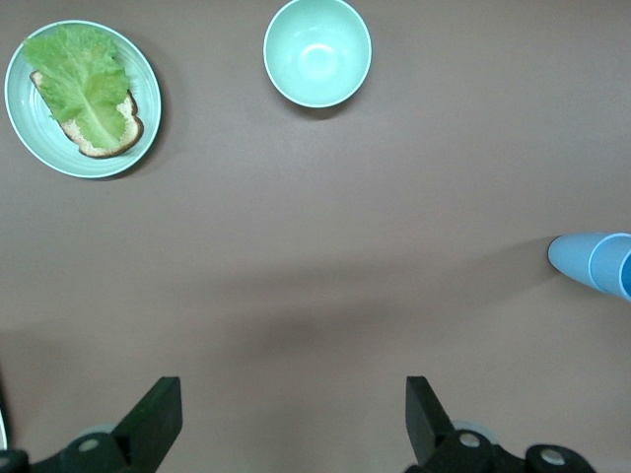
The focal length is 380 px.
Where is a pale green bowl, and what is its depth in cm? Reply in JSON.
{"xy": [316, 46], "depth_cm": 51.4}
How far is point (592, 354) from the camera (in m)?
0.610
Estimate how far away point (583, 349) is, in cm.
60.8
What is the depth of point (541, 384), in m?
0.614
